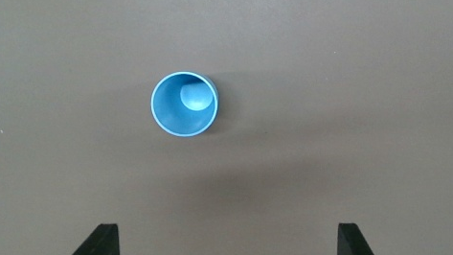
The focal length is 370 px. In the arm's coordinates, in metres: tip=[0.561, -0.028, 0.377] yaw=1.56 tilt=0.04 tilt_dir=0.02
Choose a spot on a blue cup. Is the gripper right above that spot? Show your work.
Blue cup: pixel (185, 97)
Going straight down, the gripper lands at: (245, 98)
Gap right in the picture ≈ -0.089 m
Gap up in the picture ≈ 0.005 m
Picture right, in the arm's axes = (cos(yaw), sin(yaw)) = (cos(1.56), sin(1.56)) = (0.011, 1.000)
Picture up, in the arm's axes = (-sin(yaw), cos(yaw)) = (-1.000, 0.011)
Move = gap right × picture right + gap up × picture up = -0.089 × (0.011, 1.000) + 0.005 × (-1.000, 0.011) = (-0.006, -0.089) m
Target = tip + move = (0.561, -0.028) + (-0.006, -0.089) = (0.555, -0.117) m
Distance to move = √((-0.006)² + (-0.089)²) = 0.089 m
Lined up (within 0.02 m)? 0.089 ≥ 0.02, so no
